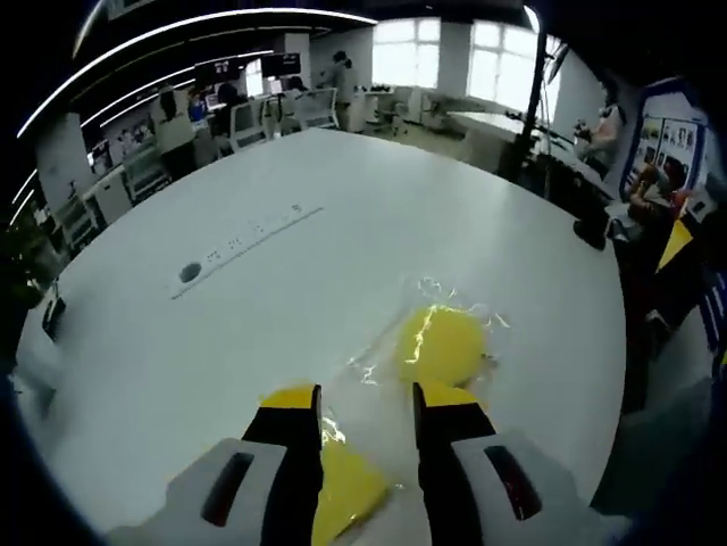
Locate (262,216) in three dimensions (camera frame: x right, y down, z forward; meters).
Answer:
(-0.186, -0.099, 0.390)

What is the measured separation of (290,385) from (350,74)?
3693 mm

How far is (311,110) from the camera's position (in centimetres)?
234.0

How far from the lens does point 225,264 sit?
12.06 inches

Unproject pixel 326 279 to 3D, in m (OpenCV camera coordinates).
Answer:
(-0.050, 0.008, 0.289)

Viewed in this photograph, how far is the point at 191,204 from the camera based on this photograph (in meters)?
0.453

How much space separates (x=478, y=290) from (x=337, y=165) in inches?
17.91

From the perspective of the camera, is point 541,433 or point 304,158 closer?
point 541,433

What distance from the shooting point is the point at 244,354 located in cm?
21.5

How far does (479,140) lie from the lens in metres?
1.938

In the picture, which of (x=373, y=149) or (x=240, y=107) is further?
(x=240, y=107)

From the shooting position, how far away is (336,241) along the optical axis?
33.9 cm

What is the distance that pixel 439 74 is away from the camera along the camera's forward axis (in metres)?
3.282

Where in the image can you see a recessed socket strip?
[244, 241]

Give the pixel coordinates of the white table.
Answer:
(341, 193)

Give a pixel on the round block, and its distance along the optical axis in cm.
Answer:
(441, 341), 18.8 cm

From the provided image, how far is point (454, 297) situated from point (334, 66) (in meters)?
3.620

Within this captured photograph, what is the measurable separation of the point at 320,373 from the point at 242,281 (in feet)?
0.540

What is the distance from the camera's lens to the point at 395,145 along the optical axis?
27.74 inches

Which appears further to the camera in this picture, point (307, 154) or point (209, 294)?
point (307, 154)
